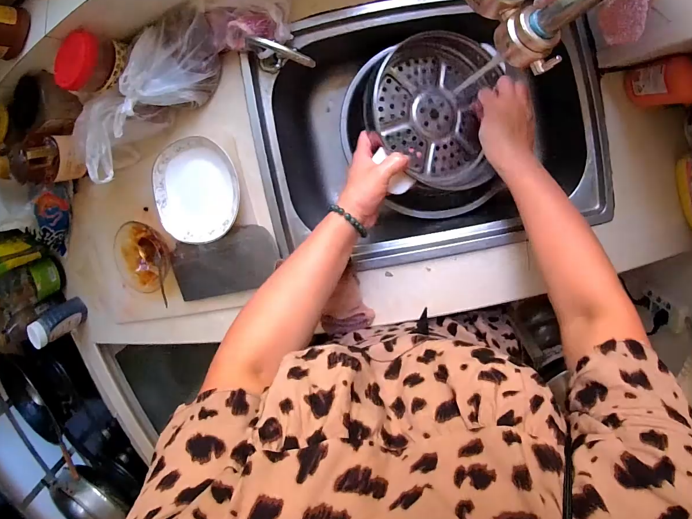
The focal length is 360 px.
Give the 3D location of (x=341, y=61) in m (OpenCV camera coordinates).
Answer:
(-0.014, -0.382, 0.620)

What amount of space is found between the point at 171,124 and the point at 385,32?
16.96 inches

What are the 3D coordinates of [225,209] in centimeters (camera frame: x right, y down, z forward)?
(-18.0, -7.0, 50.9)

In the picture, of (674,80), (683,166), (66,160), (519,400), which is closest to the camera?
(519,400)

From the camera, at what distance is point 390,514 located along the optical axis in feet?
0.575

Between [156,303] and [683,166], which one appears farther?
[156,303]

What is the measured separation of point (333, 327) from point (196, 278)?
9.88 inches

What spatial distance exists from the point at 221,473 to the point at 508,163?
1.439 feet

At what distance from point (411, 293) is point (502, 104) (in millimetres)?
304

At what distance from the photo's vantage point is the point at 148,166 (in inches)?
21.60

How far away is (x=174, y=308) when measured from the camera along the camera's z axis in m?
0.610

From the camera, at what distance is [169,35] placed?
41.0 cm

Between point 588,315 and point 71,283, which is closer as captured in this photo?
point 588,315

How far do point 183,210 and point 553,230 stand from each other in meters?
0.520

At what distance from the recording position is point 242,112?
48.8 centimetres

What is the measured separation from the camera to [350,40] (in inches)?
23.74

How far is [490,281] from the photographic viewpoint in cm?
51.2

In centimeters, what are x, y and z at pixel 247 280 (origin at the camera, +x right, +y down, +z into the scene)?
(-15.8, 3.5, 56.3)

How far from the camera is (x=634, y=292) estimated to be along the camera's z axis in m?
0.726

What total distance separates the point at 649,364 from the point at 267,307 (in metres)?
0.367

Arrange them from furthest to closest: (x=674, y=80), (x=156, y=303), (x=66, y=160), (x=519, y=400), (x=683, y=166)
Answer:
(x=156, y=303), (x=66, y=160), (x=683, y=166), (x=674, y=80), (x=519, y=400)

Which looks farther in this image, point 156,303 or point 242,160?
point 156,303

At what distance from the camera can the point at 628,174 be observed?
430mm
